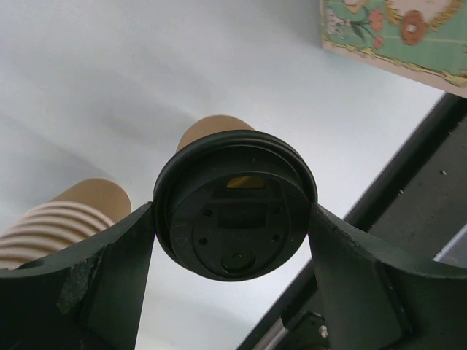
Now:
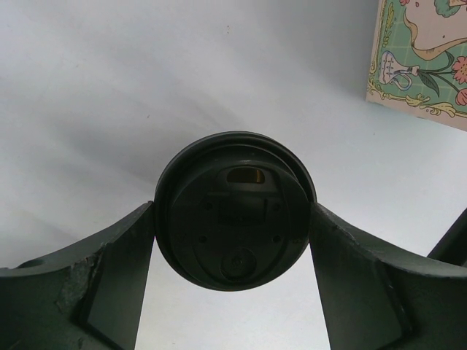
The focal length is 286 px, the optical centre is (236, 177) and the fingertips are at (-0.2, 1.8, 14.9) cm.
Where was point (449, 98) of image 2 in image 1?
[370, 44]
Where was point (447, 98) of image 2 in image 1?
[369, 44]
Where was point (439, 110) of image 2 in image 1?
[365, 54]
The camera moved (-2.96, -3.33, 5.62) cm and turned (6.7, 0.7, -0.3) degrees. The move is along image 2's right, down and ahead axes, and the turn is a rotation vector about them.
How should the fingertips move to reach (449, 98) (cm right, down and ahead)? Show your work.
Same point in image 1: (370, 44)
Lens distortion: small
Without the rotation = (370, 44) rotated by (-6.7, -0.7, 0.3) degrees = (360, 84)
Parallax in x = 360 - 449 = -89 px
Pixels from centre = 360 - 236 = 124 px
Depth = (focal length * move right - pixels from centre * move ahead) / parallax = (286 * (-2.96) - 124 * 5.62) / (-89) = (-846.56 - 696.88) / (-89) = -1543.44 / (-89) = 17.3 cm
Right of the camera ≈ 13.1 cm
Down from the camera ≈ -4.8 cm
Offset = (right, down, depth) - fingertips = (13.1, -4.8, 17.3) - (-0.2, 1.8, 14.9) = (13.3, -6.6, 2.4) cm
Is that point where the fingertips would close? no
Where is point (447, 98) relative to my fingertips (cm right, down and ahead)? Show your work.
Same point in image 1: (369, 44)
Lens distortion: small
Without the rotation = (369, 44) rotated by (-6.7, -0.7, 0.3) degrees = (359, 84)
Parallax in x = 359 - 447 = -88 px
Pixels from centre = 359 - 236 = 123 px
Depth = (focal length * move right - pixels from centre * move ahead) / parallax = (286 * (-2.96) - 123 * 5.62) / (-88) = (-846.56 - 691.26) / (-88) = -1537.82 / (-88) = 17.5 cm
Right of the camera ≈ 13.1 cm
Down from the camera ≈ -4.9 cm
Offset = (right, down, depth) - fingertips = (13.1, -4.9, 17.5) - (-0.2, 1.8, 14.9) = (13.3, -6.7, 2.6) cm
Is that point where the fingertips would close? no
